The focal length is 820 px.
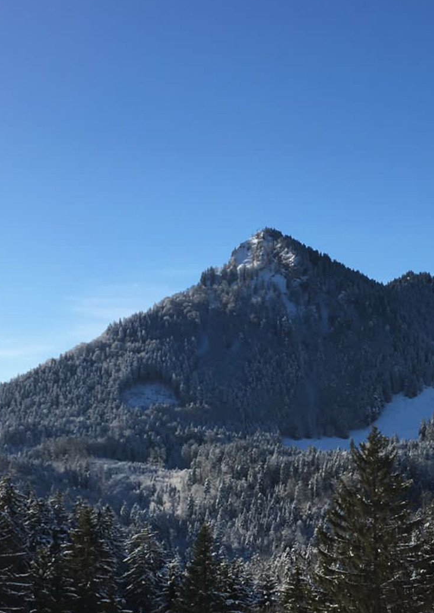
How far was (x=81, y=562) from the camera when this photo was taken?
119 ft

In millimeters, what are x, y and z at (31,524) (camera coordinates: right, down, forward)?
(-10756, 12924, 48013)

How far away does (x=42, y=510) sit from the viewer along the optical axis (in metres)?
53.7

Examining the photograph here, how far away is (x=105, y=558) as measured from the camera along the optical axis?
3777 centimetres

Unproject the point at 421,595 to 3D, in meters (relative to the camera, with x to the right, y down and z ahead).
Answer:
(5.81, 8.29, 21.92)

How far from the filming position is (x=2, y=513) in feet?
115

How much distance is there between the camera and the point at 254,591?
2208 inches

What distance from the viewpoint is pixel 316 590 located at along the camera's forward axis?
24892 millimetres

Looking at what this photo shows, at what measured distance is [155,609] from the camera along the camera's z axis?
155ft

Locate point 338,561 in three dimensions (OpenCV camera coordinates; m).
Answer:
(3.52, 7.49, 22.79)

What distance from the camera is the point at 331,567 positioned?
23004mm

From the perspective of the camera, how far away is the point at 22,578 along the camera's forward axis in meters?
33.0
